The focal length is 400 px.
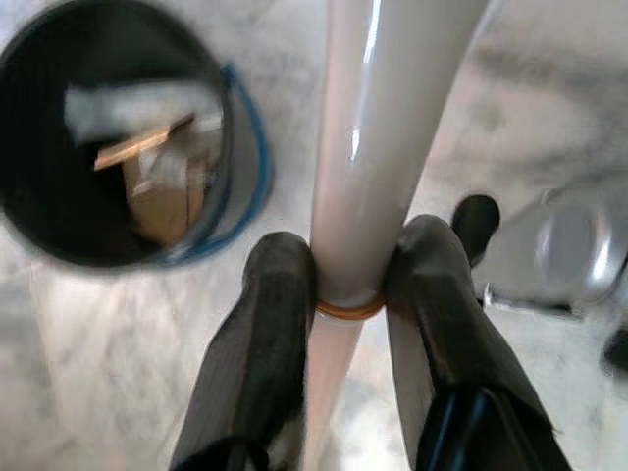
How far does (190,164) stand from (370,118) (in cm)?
48.5

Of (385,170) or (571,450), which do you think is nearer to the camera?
(385,170)

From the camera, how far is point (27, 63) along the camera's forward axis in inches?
16.53

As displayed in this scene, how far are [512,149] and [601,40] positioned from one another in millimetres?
191

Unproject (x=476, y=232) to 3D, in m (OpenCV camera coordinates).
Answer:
(0.232, -0.003, 0.588)

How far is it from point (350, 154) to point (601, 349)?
2.292ft

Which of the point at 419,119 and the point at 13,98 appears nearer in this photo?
the point at 419,119

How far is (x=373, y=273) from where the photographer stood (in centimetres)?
9.2

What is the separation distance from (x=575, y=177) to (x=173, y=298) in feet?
2.218

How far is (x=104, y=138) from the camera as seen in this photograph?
51.8 centimetres

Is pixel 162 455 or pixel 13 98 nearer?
pixel 13 98

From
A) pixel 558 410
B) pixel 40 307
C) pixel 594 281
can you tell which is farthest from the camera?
pixel 40 307

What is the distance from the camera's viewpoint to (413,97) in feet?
0.218

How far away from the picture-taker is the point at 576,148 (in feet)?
1.915

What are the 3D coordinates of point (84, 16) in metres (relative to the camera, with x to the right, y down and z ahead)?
(-0.240, -0.223, 0.404)

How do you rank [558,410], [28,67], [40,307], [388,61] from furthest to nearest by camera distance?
1. [40,307]
2. [558,410]
3. [28,67]
4. [388,61]

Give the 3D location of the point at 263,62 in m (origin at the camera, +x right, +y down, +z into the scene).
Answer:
(-0.091, -0.281, 0.647)

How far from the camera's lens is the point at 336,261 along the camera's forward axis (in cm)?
9.0

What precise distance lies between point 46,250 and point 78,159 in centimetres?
13.9

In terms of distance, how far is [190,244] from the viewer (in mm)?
474

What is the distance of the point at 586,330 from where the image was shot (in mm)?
594

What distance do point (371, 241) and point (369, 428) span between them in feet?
2.163

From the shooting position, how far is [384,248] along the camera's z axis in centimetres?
8.8
